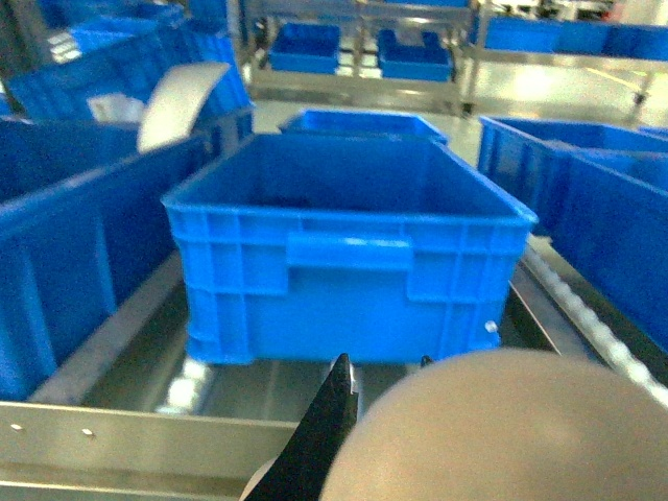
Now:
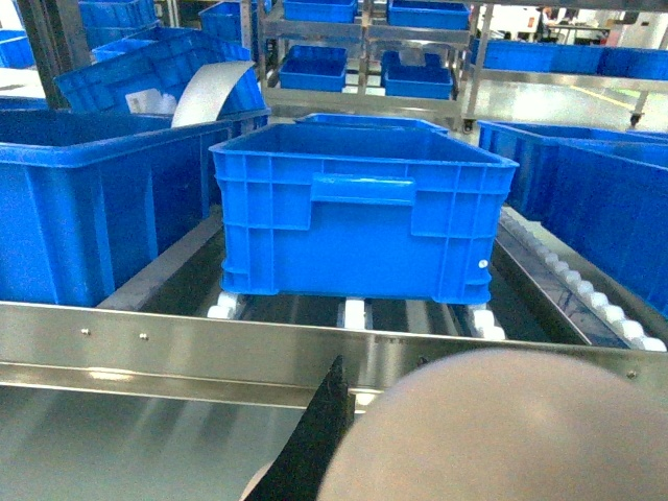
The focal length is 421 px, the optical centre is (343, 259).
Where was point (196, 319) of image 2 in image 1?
[148, 416]
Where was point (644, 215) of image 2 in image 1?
out of view
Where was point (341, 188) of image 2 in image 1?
[323, 252]
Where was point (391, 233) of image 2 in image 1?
[384, 296]
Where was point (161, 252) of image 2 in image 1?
[118, 303]
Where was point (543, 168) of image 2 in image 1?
[552, 181]
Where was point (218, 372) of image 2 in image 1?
[180, 468]
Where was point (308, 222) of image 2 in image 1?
[285, 286]
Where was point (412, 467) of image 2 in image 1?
on the gripper
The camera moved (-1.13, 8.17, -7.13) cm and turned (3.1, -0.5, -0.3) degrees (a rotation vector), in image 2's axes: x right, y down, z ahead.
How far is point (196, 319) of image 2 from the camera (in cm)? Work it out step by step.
Same point in image 1: (148, 416)
Lens distortion: small
Corrected for the turn = (148, 416) rotated by (-3.1, 0.5, 0.3) degrees = (147, 441)
Parallax in y = 441 - 319 = 122 px
Pixels from centre = 441 - 259 = 182 px
Depth = (focal length · move down - pixels from centre · move ahead) / parallax = (421 · 8.17 - 182 · (-7.13)) / 122 = (3439.57 - (-1297.66)) / 122 = 4737.23 / 122 = 38.8 cm
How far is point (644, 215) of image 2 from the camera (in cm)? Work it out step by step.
Same point in image 1: out of view, so can't triangulate
Depth by eye ≈ 54.2 cm
